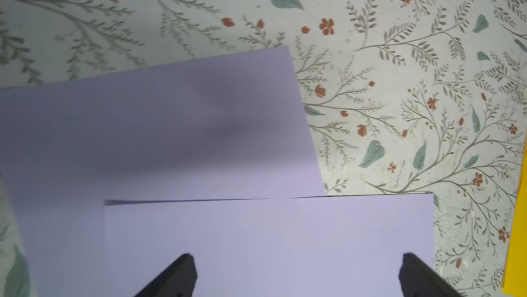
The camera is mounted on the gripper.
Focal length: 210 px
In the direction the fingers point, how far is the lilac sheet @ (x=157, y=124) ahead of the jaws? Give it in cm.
9.0 cm
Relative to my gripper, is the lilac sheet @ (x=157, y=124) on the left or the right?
left
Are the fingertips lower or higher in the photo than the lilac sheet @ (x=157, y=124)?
lower
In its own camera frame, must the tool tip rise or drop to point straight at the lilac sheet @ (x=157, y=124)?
up
